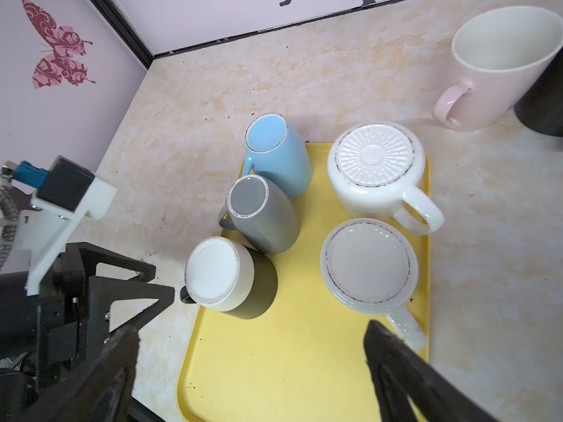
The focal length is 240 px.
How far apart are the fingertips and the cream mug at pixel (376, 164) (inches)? ~8.5 inches
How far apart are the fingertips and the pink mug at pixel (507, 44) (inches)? ~15.2 inches
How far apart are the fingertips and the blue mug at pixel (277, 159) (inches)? ~8.6 inches
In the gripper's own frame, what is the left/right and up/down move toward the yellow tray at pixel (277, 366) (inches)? right by 1.4 inches; down by 8.2 inches
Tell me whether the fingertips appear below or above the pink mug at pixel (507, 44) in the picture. below
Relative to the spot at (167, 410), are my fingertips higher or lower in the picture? higher
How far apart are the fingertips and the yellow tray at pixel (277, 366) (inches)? ~9.3 inches
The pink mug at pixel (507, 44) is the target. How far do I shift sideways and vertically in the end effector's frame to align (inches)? right by 11.2 inches; up by 4.5 inches
